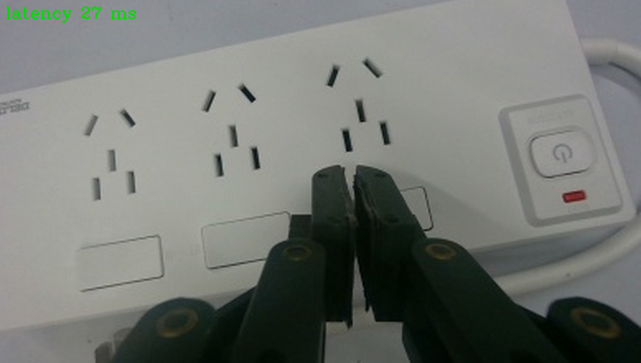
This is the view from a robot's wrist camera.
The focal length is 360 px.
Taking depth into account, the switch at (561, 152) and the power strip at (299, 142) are 8 cm apart.
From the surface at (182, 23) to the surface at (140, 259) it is 10 cm.
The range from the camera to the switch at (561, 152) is 11 cm.
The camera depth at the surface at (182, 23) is 16 cm.
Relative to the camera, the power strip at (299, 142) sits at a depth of 12 cm.
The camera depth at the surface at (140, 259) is 12 cm.
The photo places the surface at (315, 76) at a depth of 12 cm.
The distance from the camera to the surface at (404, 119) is 12 cm.
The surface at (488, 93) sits 12 cm from the camera.
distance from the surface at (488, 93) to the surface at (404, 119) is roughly 3 cm
